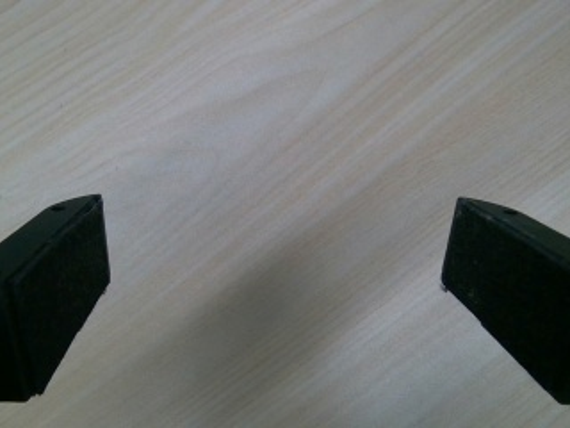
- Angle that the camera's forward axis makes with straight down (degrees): 11
